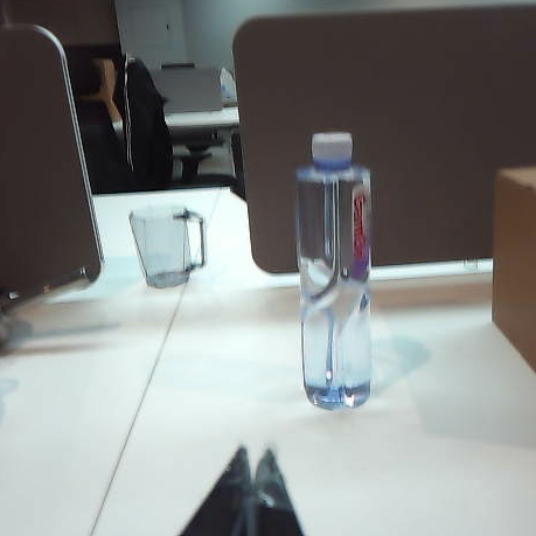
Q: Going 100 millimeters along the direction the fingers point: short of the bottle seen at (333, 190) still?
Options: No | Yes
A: Yes
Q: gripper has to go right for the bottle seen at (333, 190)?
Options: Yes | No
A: Yes
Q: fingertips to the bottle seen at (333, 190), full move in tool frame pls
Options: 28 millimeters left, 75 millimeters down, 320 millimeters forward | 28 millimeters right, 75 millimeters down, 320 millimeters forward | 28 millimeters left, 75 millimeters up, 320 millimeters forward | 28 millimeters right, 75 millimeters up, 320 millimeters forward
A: 28 millimeters right, 75 millimeters down, 320 millimeters forward
